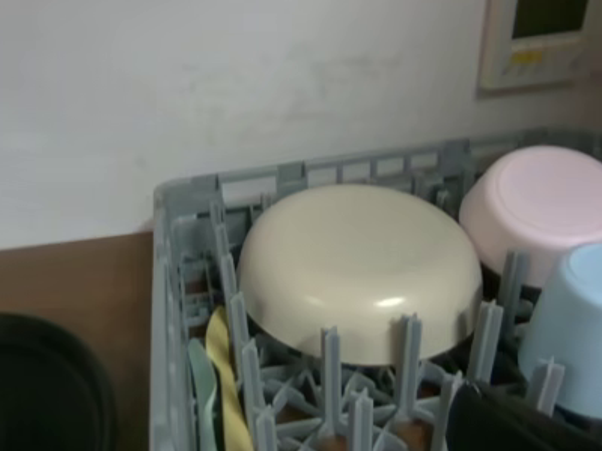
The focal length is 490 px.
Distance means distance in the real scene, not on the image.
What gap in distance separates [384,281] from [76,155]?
0.417 meters

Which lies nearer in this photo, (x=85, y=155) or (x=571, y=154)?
(x=571, y=154)

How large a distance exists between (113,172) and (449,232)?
40.1 centimetres

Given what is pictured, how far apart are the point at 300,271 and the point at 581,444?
0.294 metres

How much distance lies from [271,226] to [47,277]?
31.1cm

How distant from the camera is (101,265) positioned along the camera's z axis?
1.841 ft

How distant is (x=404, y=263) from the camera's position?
14.41 inches

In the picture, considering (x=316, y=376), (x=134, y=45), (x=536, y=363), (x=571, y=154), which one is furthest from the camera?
(x=134, y=45)

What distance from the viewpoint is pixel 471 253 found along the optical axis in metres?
0.399

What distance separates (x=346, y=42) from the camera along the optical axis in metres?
0.571

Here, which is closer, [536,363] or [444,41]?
[536,363]

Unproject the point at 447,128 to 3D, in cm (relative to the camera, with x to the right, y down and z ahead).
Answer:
(18.0, -12.2, 64.5)

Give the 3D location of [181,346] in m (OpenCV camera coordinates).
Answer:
(-0.093, 0.094, 0.369)

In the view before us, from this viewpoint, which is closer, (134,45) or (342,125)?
(134,45)

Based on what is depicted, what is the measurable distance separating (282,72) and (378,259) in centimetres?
29.8

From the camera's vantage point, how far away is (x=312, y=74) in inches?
22.87

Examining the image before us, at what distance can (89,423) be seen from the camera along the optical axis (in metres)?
0.353

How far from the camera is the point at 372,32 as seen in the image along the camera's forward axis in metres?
0.572

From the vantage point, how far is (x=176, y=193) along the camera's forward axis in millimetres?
516

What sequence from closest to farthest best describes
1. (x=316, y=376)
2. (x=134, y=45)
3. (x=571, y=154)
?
1. (x=316, y=376)
2. (x=571, y=154)
3. (x=134, y=45)

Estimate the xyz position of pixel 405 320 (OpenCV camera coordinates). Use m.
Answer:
(0.065, 0.061, 0.326)

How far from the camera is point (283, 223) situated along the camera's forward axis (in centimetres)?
40.9

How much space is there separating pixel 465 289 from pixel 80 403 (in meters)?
0.308
